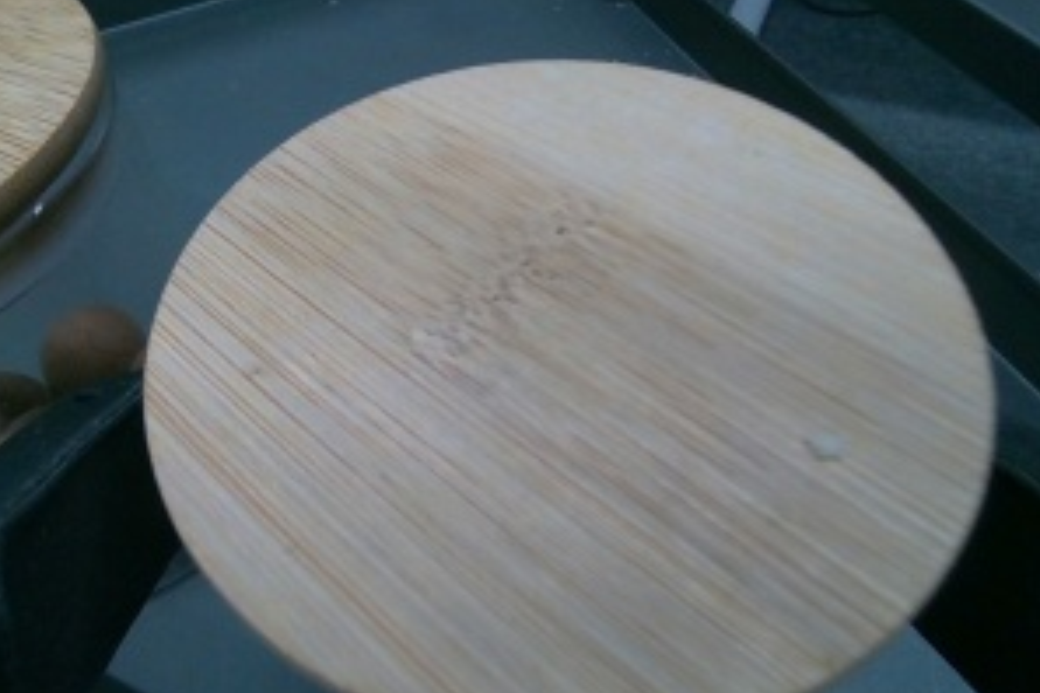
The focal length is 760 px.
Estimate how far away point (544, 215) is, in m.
0.069
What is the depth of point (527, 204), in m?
0.071
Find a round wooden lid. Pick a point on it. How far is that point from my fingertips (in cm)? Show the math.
Where the fingertips would meet: at (503, 394), depth ≈ 11.2 cm
Round wooden lid: at (572, 421), depth ≈ 5.8 cm
Forward = object depth - fingertip depth = 5.8 - 11.2 = -5.4 cm
Right of the fingertips ≈ 0.1 cm
Down from the fingertips ≈ -0.1 cm
Distance = √(forward² + right² + down²) = √((-5.4)² + 0.1² + (-0.1)²) = 5.4 cm
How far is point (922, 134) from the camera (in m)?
1.269
